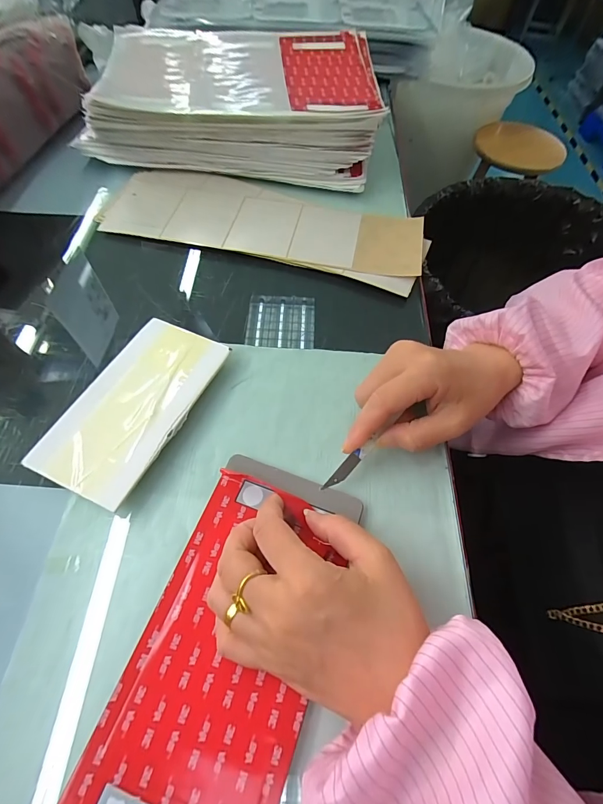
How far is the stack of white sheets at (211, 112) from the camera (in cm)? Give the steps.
Edges: (97, 82), (384, 116)
Real size ≈ 36.3 cm
Apparent size = √((384 - 97)² + (116 - 82)²) = 289 px
Focal length ≈ 370 px
Depth = focal length · real size / apparent size = 370 · 36.3 / 289 = 46.5 cm
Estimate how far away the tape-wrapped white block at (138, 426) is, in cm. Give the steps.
Edges: (187, 330), (66, 489)
Real size ≈ 15.6 cm
Apparent size = √((187 - 66)² + (489 - 330)²) = 200 px
Depth = focal length · real size / apparent size = 370 · 15.6 / 200 = 28.9 cm
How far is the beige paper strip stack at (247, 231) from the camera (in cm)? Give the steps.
Edges: (117, 194), (423, 260)
Real size ≈ 33.8 cm
Apparent size = √((423 - 117)² + (260 - 194)²) = 313 px
Depth = focal length · real size / apparent size = 370 · 33.8 / 313 = 40.0 cm
